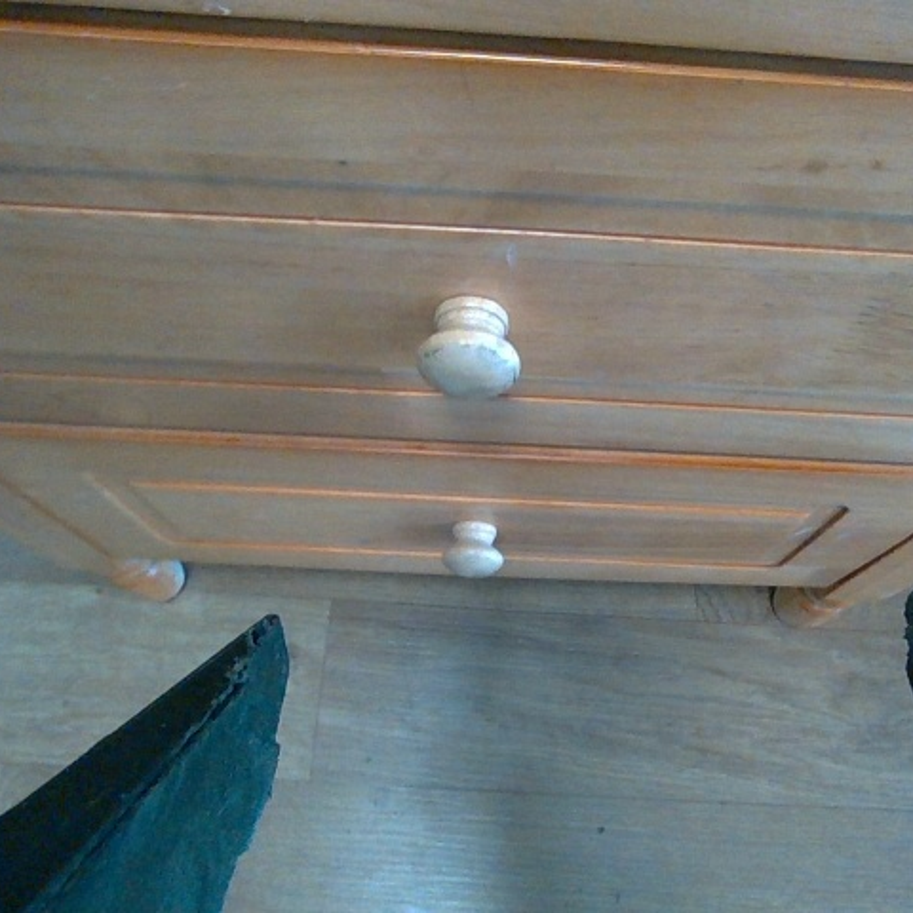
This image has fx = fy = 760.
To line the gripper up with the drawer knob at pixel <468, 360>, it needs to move 2 cm left.
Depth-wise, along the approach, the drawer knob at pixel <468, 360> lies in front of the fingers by 9 cm.
